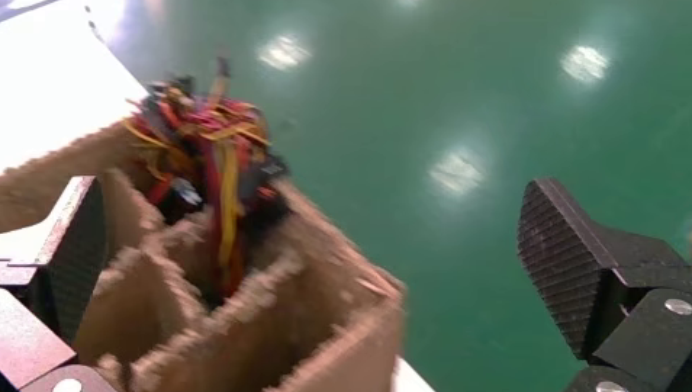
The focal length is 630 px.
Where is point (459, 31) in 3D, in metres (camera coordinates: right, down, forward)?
(0.412, -0.613, 2.377)

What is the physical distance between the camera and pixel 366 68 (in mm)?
2201

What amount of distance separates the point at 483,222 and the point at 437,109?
0.472 metres

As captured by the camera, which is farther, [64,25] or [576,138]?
[576,138]

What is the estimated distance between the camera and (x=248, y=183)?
450 mm

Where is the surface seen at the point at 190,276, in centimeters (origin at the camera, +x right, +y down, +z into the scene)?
(-12.0, 6.2, 48.1)

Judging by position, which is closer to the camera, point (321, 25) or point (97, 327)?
point (97, 327)

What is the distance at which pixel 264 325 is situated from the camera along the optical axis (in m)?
0.456

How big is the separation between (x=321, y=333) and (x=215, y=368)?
85mm

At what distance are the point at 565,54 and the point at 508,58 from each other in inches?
8.14

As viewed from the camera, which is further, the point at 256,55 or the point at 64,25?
the point at 256,55

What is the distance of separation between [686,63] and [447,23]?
2.675ft

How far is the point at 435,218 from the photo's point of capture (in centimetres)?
176.9

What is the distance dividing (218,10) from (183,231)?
2.114 metres

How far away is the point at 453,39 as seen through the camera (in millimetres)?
2336

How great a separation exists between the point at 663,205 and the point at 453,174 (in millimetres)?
557

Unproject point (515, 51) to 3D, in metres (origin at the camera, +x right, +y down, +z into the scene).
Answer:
(0.593, -0.515, 2.300)

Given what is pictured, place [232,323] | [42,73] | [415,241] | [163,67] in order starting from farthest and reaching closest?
[163,67], [415,241], [42,73], [232,323]

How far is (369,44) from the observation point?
2.299 metres

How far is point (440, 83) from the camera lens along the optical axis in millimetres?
2158

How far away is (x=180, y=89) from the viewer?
1.617 feet

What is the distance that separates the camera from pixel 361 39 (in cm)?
231.6

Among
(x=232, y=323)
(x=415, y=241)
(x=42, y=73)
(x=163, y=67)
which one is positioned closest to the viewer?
(x=232, y=323)
